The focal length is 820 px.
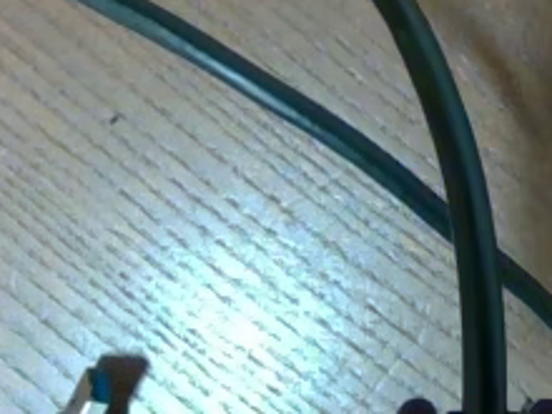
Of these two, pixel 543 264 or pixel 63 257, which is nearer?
pixel 543 264

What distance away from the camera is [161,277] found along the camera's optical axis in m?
0.182

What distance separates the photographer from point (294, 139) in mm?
171

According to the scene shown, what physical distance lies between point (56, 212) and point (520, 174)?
0.318ft

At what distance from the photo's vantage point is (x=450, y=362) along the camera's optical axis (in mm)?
169

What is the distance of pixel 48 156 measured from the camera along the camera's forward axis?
18.5 cm

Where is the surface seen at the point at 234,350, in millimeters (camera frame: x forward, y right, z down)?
(181, -7, 30)

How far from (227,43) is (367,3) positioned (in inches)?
1.17

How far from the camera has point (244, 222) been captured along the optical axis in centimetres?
17.6

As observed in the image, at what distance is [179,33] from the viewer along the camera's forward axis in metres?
0.173

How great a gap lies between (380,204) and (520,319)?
3.8 cm

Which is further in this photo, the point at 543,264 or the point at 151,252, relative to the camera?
the point at 151,252

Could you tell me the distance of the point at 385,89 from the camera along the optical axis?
6.46 inches

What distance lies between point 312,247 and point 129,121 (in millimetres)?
45

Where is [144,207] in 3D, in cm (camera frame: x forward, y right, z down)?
(18.1, -2.6, 0.0)

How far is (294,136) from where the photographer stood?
6.71 inches

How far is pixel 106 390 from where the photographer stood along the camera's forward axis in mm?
187

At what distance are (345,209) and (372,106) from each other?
0.022 meters

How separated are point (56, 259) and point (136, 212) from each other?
0.020 metres

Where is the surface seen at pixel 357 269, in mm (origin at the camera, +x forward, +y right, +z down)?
(171, 17, 13)
